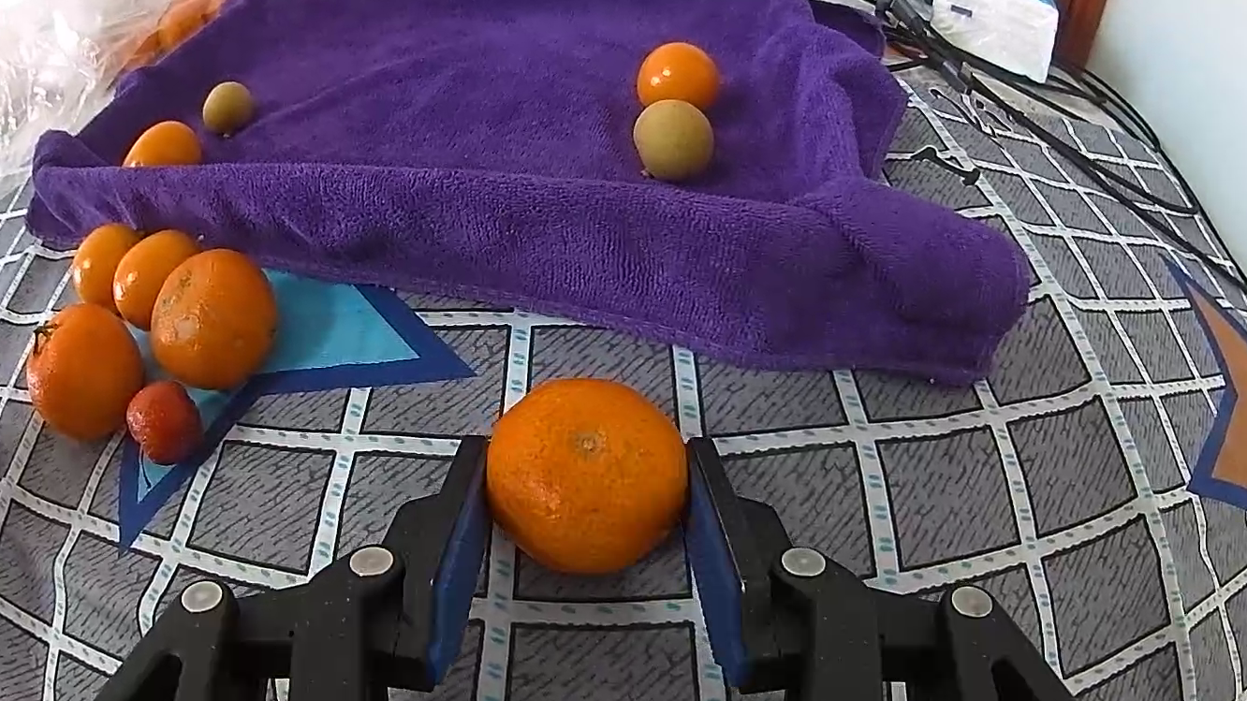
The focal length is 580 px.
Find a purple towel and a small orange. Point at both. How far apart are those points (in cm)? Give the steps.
Purple towel: pixel (437, 135), depth ≈ 21.1 cm
Small orange: pixel (588, 473), depth ≈ 9.4 cm
Difference in the image plane ≈ 11.0 cm
Depth difference = 21.1 − 9.4 = 11.7 cm
Total distance = √(difference in the image plane² + depth difference²) = √(11.0² + 11.7²) = 16.1 cm
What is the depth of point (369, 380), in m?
0.146
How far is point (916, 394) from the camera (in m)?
0.135
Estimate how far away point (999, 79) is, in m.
0.269
